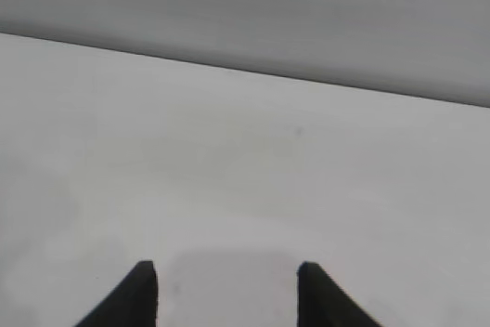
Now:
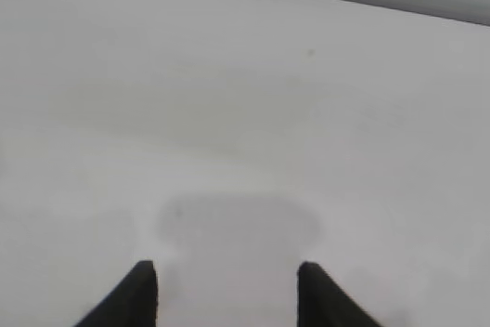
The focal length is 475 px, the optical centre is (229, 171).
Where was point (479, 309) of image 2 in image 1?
out of view
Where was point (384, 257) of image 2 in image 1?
out of view
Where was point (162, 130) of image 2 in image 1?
[160, 209]
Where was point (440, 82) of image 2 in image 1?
[422, 158]
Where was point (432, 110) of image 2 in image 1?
[416, 185]
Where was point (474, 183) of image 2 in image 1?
[461, 256]
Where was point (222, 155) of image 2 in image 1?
[217, 233]
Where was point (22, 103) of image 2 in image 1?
[26, 187]
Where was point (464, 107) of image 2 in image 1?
[446, 181]
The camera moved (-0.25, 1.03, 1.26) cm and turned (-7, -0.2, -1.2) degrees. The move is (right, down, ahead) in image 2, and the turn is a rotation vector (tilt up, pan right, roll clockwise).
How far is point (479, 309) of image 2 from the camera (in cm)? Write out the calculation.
Match in image 1: out of view, so can't triangulate
Depth ≈ 22.6 cm
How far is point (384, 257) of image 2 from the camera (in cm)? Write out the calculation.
Match in image 1: out of view, so can't triangulate
Depth ≈ 23.6 cm
